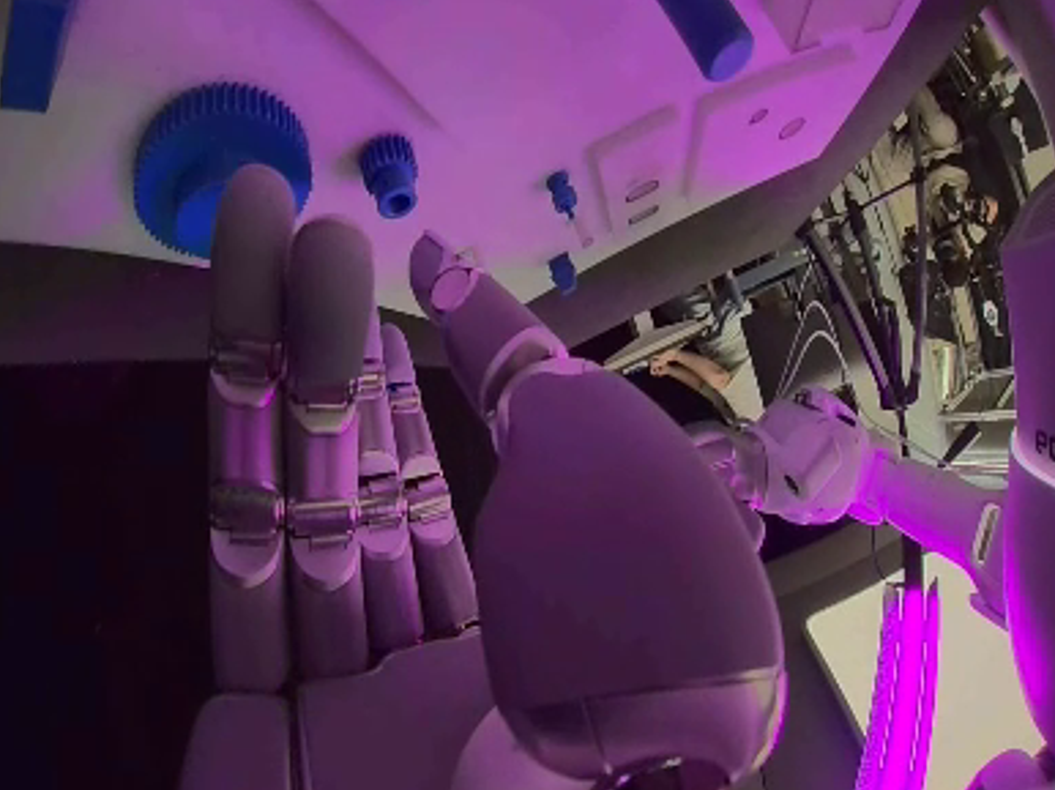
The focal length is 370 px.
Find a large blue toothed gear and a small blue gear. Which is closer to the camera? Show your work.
Large blue toothed gear: at (209, 168), depth ≈ 7.8 cm
Small blue gear: at (386, 173), depth ≈ 12.1 cm
Comparison: 7.8 < 12.1
Closer: large blue toothed gear
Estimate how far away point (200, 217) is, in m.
0.09
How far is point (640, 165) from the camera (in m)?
0.18
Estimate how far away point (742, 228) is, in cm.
37.3
